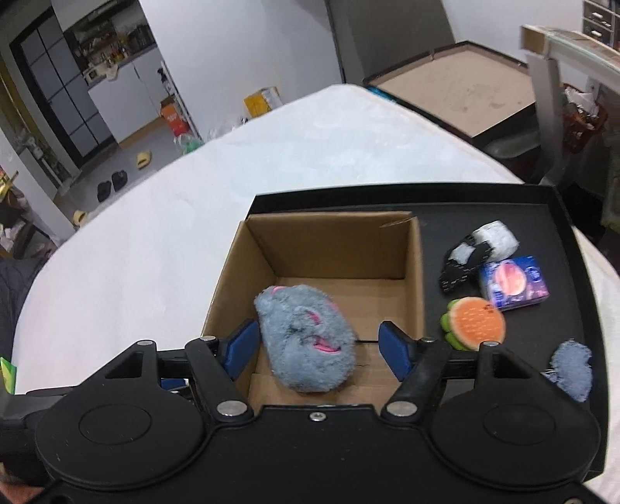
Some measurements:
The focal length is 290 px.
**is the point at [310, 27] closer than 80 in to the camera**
Yes

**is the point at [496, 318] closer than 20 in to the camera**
Yes

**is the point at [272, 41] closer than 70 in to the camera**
Yes

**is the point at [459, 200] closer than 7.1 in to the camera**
No

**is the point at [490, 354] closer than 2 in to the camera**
No

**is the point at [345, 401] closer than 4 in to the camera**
No

